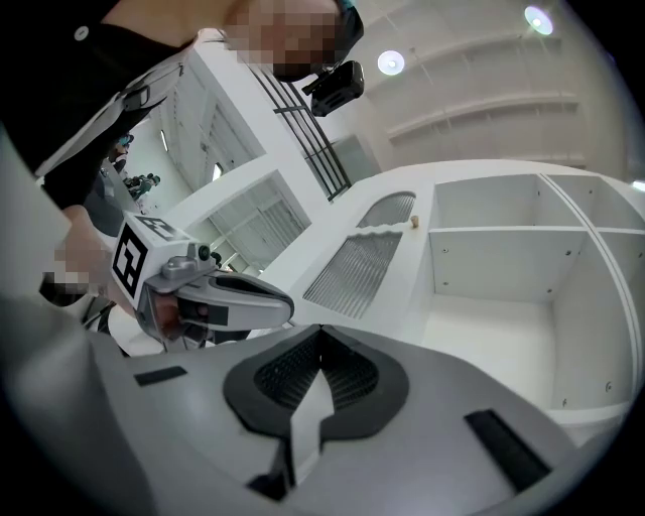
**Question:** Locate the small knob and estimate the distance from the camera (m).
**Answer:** [412, 220], 0.33 metres

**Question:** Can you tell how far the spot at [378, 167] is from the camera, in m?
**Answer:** I'd say 3.24 metres.

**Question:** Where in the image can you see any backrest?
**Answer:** No backrest in view, so I can't say.

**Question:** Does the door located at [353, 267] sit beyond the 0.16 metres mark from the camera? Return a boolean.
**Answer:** True

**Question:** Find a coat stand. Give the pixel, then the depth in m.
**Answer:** I can't see the coat stand here.

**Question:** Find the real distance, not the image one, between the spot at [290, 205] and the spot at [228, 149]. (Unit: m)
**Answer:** It comes to 1.76 metres.

